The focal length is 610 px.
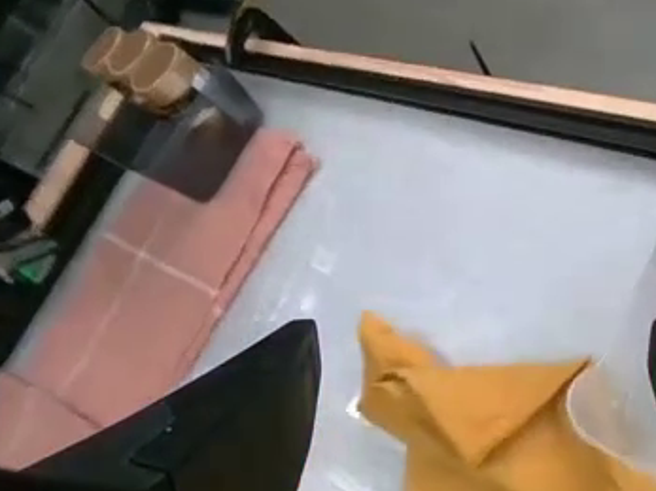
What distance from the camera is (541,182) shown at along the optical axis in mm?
449

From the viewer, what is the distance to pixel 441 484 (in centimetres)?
39.9

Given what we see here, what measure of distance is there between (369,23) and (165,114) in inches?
63.95

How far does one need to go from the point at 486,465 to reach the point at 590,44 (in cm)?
144.4

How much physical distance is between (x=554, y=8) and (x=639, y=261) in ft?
4.869

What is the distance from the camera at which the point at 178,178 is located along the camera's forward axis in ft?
2.138

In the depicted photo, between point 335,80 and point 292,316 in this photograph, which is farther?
point 335,80

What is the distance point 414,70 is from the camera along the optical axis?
564 mm

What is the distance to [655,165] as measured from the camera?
39.9 cm

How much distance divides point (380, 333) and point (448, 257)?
82mm

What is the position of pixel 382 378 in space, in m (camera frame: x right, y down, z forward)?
(0.039, 0.092, 0.425)

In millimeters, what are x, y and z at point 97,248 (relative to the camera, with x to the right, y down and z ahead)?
(-263, 3, 769)

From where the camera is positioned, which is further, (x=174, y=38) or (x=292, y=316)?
(x=174, y=38)

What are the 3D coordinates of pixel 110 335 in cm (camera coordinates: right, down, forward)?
(-22.1, 9.4, 68.7)

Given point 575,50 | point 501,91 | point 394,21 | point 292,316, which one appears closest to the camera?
point 501,91

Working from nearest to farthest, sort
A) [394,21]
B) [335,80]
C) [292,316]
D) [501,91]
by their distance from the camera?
[501,91] < [292,316] < [335,80] < [394,21]

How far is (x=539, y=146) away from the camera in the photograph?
1.518 ft

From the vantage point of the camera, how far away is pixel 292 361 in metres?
0.092

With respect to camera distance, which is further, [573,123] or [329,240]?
[329,240]

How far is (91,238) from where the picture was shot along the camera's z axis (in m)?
0.792

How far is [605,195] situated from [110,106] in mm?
552

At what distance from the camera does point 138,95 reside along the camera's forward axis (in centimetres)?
64.4

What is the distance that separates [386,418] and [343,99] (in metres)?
0.331
